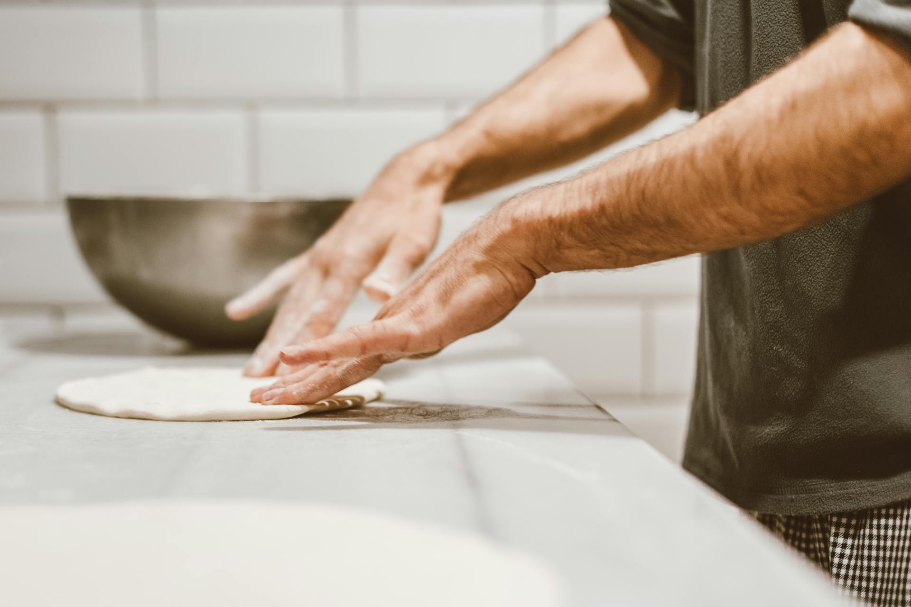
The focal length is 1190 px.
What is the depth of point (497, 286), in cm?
84.9
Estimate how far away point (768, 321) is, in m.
0.885
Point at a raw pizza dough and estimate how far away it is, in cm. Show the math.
Location: (193, 394)
Endpoints: (57, 394), (379, 397)
Size in pixels = sqrt((379 - 57)^2 + (397 - 394)^2) = 322 px
True size ≈ 24.0 cm
Depth = focal length * true size / size in pixels = 1190 * 24.0 / 322 = 88.7 cm
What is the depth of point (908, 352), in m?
0.831
